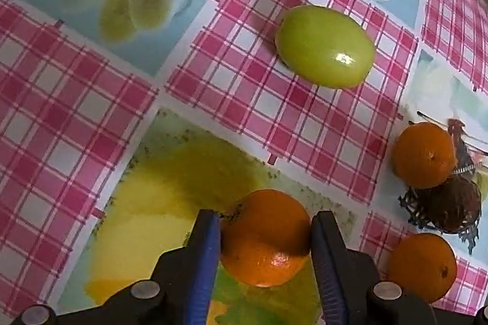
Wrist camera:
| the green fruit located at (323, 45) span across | 4.9 centimeters |
